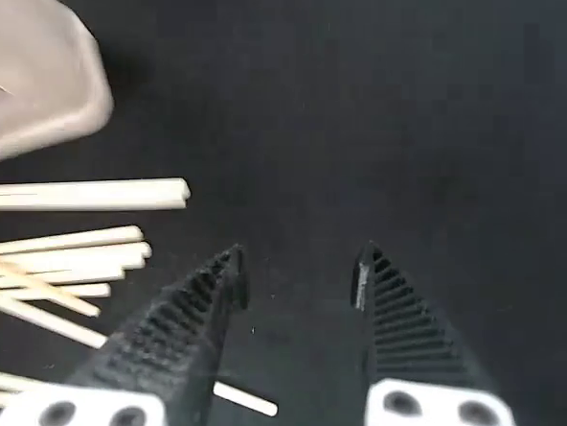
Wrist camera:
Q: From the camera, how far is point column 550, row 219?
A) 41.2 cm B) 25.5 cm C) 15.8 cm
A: B
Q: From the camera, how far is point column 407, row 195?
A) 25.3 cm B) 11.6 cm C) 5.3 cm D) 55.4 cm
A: A
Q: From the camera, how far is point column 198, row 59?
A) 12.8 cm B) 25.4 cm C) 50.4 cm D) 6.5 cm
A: B
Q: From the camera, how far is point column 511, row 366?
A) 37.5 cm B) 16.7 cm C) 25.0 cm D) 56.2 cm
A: C
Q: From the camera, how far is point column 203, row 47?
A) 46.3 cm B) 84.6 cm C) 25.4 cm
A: C
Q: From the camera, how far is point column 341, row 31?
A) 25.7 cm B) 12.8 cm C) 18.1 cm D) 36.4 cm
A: A
